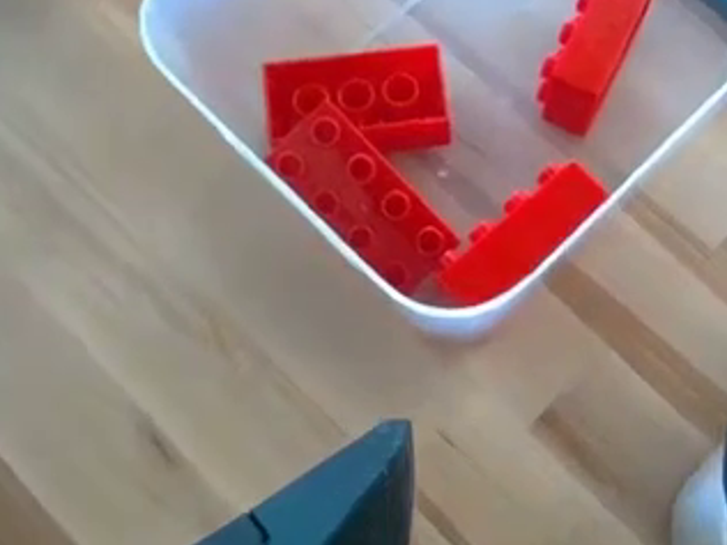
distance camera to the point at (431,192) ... 0.293 m
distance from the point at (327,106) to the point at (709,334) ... 0.160 m
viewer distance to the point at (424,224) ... 0.254 m
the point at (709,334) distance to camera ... 0.263 m
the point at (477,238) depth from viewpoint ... 0.249 m
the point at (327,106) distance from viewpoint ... 0.256 m
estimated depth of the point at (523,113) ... 0.298 m
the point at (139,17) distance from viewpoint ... 0.331 m
